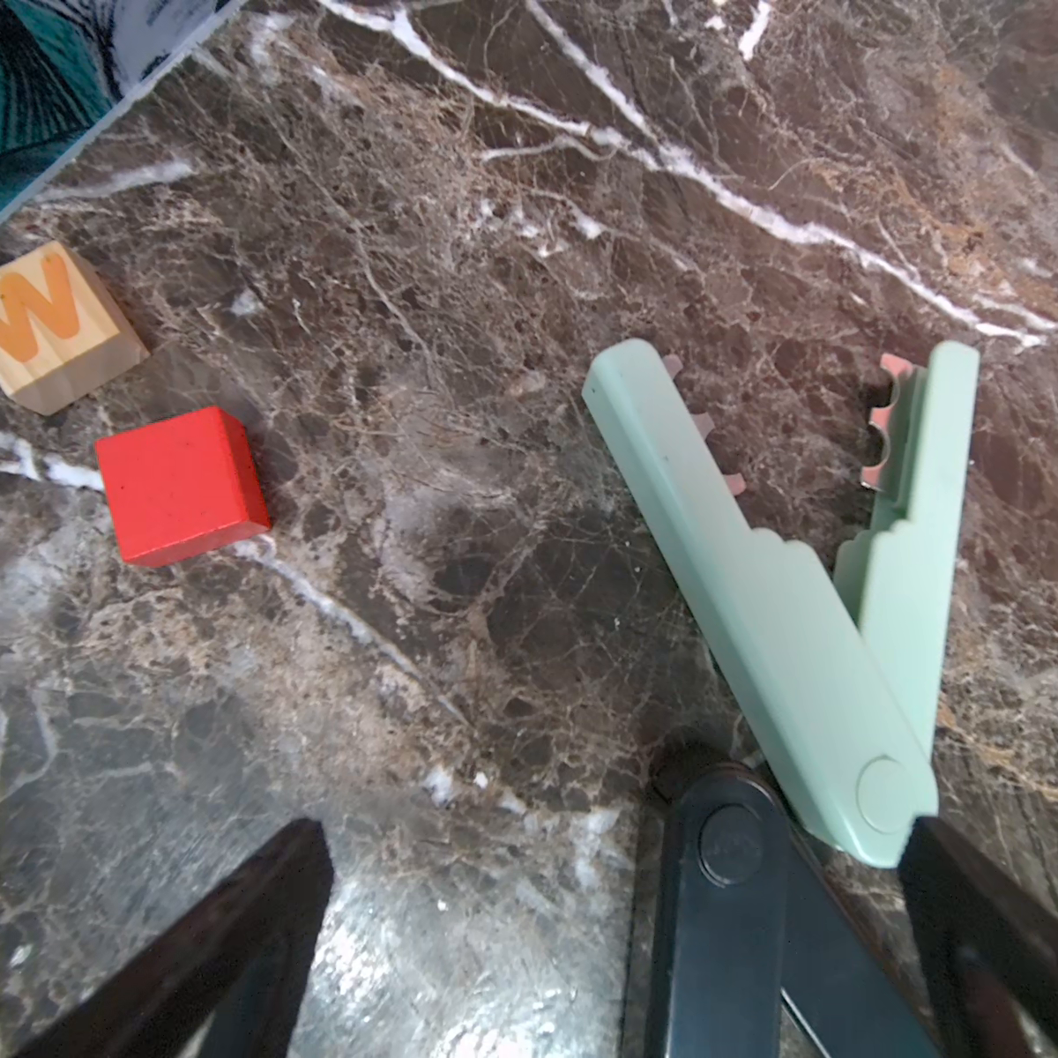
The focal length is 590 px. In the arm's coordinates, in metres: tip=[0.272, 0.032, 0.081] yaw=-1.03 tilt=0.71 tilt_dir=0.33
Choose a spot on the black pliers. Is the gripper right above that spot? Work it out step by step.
Black pliers: at (721, 916)
Going straight down, the gripper lands at: (567, 769)
Gap right in the image ≈ 0.032 m
Gap up in the image ≈ -0.026 m
Image right, in the arm's axes = (cos(yaw), sin(yaw)) = (cos(-1.03), sin(-1.03)) = (0.515, -0.857)
Image up, in the arm's axes = (-sin(yaw), cos(yaw)) = (0.857, 0.515)
Move = gap right × image right + gap up × image up = 0.032 × (0.515, -0.857) + (-0.026) × (0.857, 0.515) = (-0.006, -0.041) m
New position = tip + move = (0.272, 0.032) + (-0.006, -0.041) = (0.266, -0.009) m
Distance to move = √((-0.006)² + (-0.041)²) = 0.041 m
Lined up (within 0.02 m)? 0.041 ≥ 0.02, so no
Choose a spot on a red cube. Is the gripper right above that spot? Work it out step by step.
Red cube: at (183, 499)
Going straight down, the gripper lands at: (567, 769)
Gap right in the image ≈ -0.097 m
Gap up in the image ≈ 0.064 m
Image right, in the arm's axes = (cos(yaw), sin(yaw)) = (cos(-1.03), sin(-1.03)) = (0.515, -0.857)
Image up, in the arm's axes = (-sin(yaw), cos(yaw)) = (0.857, 0.515)
Move = gap right × image right + gap up × image up = -0.097 × (0.515, -0.857) + 0.064 × (0.857, 0.515) = (0.005, 0.116) m
New position = tip + move = (0.272, 0.032) + (0.005, 0.116) = (0.277, 0.148) m
Distance to move = √(0.005² + 0.116²) = 0.116 m
Lined up (within 0.02 m)? 0.116 ≥ 0.02, so no
